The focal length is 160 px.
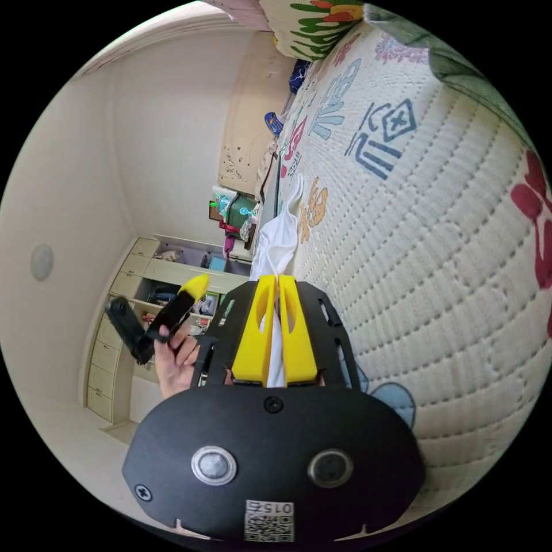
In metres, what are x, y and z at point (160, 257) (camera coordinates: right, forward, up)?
(-2.997, 3.600, 0.611)

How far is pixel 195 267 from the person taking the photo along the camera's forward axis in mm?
3763

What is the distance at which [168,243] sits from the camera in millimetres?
3709

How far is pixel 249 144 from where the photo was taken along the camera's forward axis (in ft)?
6.293

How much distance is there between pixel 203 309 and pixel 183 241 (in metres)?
1.773

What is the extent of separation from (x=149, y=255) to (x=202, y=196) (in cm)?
216.0

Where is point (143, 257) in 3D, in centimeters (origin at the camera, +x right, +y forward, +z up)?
(-335.5, 329.9, 59.4)

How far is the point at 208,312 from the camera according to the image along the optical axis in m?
3.462

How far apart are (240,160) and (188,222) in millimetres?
1827

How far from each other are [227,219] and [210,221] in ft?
2.571

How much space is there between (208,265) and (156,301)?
64.79 inches

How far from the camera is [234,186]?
256.5 cm

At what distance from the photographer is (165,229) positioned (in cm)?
329.4

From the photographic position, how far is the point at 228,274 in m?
3.956

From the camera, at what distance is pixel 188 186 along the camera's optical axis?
2.513 meters

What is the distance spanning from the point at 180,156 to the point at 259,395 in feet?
10.949

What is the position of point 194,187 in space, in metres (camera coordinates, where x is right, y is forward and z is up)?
(-1.524, 2.546, 1.776)

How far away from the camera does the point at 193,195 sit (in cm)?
268.6
